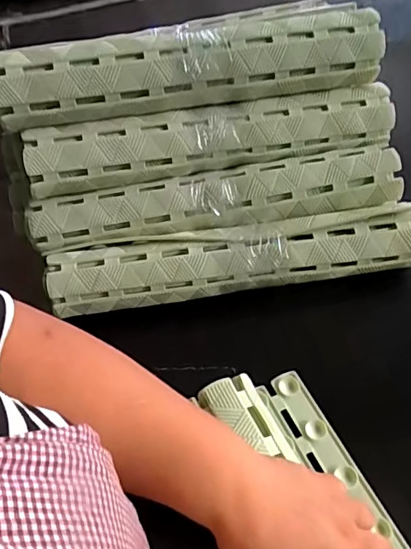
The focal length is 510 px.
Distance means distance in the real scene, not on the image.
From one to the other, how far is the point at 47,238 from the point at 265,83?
280mm

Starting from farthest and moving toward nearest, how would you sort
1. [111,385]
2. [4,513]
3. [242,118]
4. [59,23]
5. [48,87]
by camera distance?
[59,23]
[242,118]
[48,87]
[111,385]
[4,513]

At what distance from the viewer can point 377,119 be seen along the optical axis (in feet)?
1.853

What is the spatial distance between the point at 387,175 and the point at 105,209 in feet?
0.988

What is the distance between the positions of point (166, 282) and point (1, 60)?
0.270m

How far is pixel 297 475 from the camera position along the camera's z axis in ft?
1.191

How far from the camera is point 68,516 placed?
0.212 meters

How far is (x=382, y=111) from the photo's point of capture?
1.853 feet

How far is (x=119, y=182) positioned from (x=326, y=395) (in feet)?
1.074

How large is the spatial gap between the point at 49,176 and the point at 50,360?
0.242m

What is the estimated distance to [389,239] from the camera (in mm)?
541

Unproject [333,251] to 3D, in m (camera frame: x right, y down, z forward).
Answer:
(0.133, -0.024, 0.538)

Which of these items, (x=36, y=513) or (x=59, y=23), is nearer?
(x=36, y=513)

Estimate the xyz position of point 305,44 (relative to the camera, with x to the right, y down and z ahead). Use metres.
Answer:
(0.101, -0.233, 0.520)

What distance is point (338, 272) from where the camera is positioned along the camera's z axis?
1.804 ft

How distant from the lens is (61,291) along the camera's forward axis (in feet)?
1.694

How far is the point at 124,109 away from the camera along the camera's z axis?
515mm

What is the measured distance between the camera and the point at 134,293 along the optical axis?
0.529 metres

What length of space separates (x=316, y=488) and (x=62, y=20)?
922mm

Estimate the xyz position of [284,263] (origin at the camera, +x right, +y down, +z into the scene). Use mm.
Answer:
(82, -12, 535)

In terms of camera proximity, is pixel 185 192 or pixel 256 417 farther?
pixel 185 192

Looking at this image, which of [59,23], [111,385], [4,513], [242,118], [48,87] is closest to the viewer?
[4,513]

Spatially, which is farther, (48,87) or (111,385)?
(48,87)
